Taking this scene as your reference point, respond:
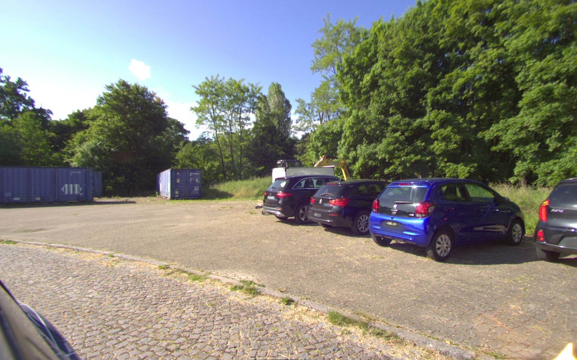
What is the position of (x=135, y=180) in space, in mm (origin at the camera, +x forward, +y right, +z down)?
(38833, -19183, 152)

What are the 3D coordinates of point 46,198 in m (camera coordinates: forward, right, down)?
(20.99, -16.62, 1.33)

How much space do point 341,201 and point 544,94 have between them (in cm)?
1290

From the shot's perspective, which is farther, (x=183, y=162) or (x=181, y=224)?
(x=183, y=162)

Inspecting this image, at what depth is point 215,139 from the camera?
1601 inches

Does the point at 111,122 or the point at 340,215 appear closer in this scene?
the point at 340,215

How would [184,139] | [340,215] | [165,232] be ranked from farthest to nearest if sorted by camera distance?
[184,139] > [165,232] > [340,215]

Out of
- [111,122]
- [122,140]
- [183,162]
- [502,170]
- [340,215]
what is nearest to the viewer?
[340,215]

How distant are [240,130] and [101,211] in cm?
3026

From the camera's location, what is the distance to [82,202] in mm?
21938

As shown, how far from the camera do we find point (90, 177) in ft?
72.8

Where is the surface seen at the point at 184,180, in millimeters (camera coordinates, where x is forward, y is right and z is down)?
(25166, -8320, 113)

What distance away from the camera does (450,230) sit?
18.5ft

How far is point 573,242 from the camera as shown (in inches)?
177

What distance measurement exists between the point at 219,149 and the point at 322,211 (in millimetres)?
34923

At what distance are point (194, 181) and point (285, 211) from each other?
1785cm

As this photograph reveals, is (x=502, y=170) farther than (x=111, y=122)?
No

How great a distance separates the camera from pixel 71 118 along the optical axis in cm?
6334

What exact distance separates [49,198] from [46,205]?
1.65ft

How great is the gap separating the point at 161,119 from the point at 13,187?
19646mm

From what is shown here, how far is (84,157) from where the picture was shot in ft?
111

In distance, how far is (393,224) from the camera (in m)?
5.86

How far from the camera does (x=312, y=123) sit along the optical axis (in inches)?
1558
